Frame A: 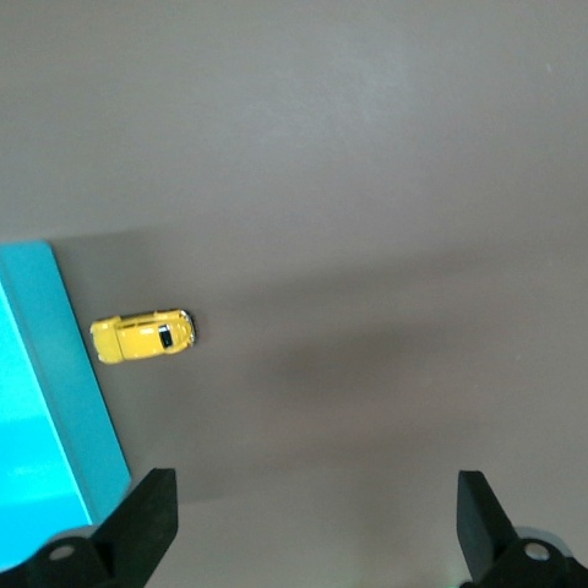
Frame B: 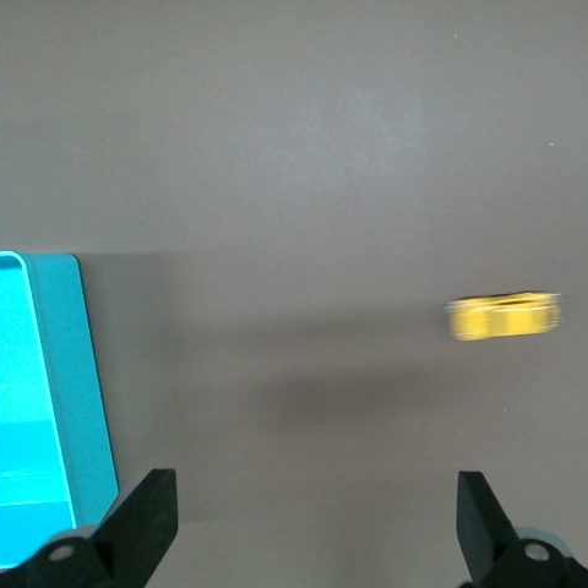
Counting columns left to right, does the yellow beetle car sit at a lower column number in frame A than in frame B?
Yes
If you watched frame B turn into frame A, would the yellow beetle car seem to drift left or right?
Left
